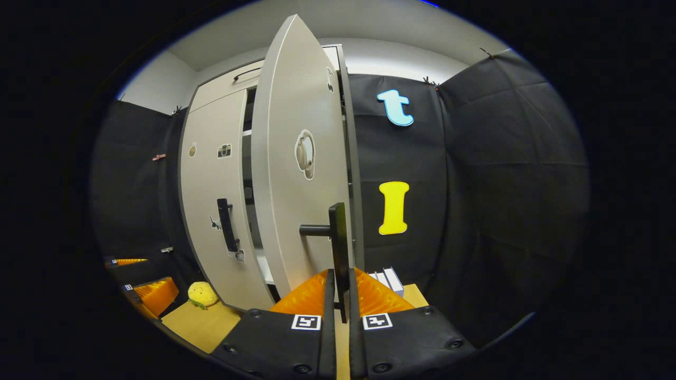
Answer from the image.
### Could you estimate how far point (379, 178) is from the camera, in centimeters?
62.9cm.

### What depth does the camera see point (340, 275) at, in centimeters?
11.1cm.

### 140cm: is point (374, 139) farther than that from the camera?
Nope.

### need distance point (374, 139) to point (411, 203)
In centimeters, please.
35.0cm.

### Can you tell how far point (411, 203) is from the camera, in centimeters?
64.8cm.

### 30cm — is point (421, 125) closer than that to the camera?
Nope.

